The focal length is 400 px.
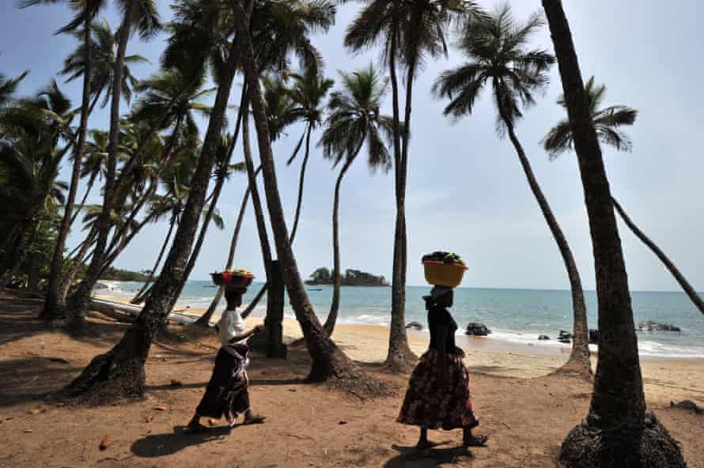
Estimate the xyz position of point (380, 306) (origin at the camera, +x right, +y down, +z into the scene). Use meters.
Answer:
(4.41, 11.06, 61.16)

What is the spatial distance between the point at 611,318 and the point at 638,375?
58 cm

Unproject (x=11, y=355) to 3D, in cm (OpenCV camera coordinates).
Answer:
(-584, 208, 687)

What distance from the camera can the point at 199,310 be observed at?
3738 cm

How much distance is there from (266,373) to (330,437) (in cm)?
350

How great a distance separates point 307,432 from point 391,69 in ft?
33.7

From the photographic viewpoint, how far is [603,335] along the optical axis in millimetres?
3865

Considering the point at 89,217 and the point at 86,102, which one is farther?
the point at 89,217

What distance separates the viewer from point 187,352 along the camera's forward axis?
982 cm

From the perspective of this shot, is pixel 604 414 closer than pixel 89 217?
Yes

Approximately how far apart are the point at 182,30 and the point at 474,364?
15157 millimetres

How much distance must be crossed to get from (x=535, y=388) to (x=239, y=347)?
5.80 metres

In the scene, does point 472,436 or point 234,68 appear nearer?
point 472,436

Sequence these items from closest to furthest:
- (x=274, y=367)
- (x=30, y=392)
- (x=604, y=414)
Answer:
(x=604, y=414) < (x=30, y=392) < (x=274, y=367)

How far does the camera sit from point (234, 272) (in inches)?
183

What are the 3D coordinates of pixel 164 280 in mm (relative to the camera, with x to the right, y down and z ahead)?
(-2813, 693, 5992)

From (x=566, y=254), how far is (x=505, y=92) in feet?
22.4

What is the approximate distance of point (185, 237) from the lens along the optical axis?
632 cm

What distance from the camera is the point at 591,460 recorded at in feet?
11.5

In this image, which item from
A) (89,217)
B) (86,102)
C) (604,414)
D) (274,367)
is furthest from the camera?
(89,217)

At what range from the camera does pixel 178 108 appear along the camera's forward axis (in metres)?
17.8

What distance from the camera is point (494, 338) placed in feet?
82.4

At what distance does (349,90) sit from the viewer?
1620 cm
